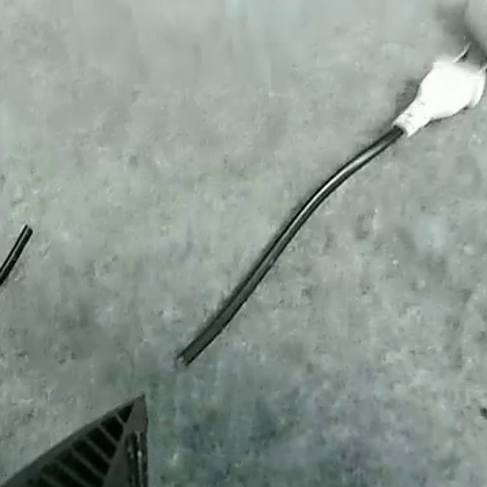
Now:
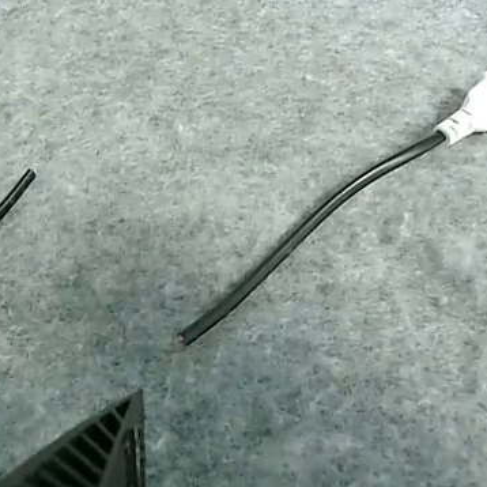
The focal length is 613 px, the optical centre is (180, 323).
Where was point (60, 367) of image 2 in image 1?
[78, 402]
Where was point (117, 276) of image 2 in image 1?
[119, 310]
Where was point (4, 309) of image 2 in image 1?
[21, 357]
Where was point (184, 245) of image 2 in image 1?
[175, 272]
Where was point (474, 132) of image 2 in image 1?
[430, 121]
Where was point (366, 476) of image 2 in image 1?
[369, 461]
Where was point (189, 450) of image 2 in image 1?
[204, 461]
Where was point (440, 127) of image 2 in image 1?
[396, 121]
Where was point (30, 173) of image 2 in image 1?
[28, 228]
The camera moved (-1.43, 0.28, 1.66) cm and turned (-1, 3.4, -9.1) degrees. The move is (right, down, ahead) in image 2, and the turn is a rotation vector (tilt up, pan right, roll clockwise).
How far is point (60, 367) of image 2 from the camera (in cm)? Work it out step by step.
Match in image 1: (78, 402)
Lens distortion: small
With the camera's turn undone = (78, 402) rotated by (1, -3.4, 9.1) degrees = (30, 372)
Shift in x = 30 - 60 = -30 px
Pixels from centre = 30 - 180 = -150 px
Depth = (focal length * move right - pixels from centre * move ahead) / shift = (613 * (-1.43) - (-150) * 1.66) / (-30) = (-876.59 - (-249)) / (-30) = -627.59 / (-30) = 20.9 cm
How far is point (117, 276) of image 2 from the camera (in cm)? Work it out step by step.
Match in image 1: (119, 310)
Lens distortion: small
With the camera's turn undone = (119, 310) rotated by (1, -3.4, 9.1) degrees = (86, 287)
Shift in x = 86 - 117 = -31 px
Pixels from centre = 86 - 180 = -94 px
Depth = (focal length * move right - pixels from centre * move ahead) / shift = (613 * (-1.43) - (-94) * 1.66) / (-31) = (-876.59 - (-156.04)) / (-31) = -720.55 / (-31) = 23.2 cm
